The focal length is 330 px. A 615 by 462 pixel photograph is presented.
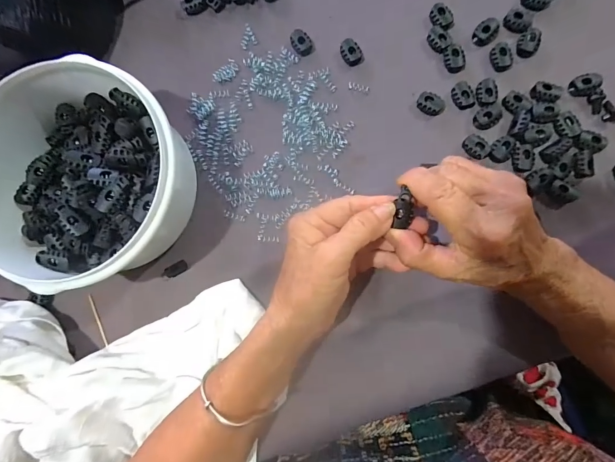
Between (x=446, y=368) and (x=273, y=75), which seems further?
(x=273, y=75)

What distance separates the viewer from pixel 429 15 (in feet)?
0.95

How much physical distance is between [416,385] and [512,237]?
154 millimetres

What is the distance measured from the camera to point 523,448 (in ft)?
0.75

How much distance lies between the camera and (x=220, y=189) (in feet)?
0.98

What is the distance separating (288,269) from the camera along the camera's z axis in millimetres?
229

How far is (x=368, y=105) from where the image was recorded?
293mm

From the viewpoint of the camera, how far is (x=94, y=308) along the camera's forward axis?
30.6cm

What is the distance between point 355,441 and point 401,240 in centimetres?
18.2

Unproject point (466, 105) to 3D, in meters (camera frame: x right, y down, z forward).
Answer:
(0.137, -0.108, 0.282)

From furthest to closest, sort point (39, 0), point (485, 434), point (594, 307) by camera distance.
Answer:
point (39, 0) > point (485, 434) > point (594, 307)

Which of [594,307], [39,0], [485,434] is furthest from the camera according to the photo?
[39,0]

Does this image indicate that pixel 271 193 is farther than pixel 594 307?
Yes

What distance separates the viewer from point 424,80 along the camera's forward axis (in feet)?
0.96

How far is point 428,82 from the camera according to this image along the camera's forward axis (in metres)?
0.29

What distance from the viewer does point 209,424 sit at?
0.754ft

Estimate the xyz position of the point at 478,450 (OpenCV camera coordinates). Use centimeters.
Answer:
(11.8, 15.1, 22.9)

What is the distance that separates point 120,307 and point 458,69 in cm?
36.7

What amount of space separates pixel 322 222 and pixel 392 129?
0.12m

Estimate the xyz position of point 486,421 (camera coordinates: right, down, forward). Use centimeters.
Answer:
(14.0, 14.7, 25.8)

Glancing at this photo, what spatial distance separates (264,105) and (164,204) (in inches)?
5.26

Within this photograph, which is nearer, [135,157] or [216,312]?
[135,157]

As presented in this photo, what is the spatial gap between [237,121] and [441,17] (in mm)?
202
